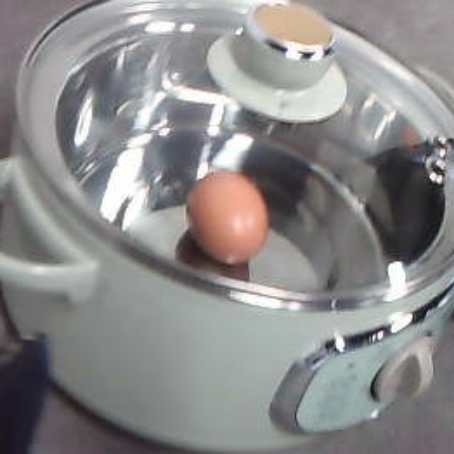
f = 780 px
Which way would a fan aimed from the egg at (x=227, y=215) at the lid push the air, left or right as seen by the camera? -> left
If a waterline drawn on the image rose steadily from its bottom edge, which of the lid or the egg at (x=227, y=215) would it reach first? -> the egg
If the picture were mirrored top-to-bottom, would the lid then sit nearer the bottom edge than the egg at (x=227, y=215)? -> yes
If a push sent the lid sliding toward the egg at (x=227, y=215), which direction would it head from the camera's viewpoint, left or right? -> right
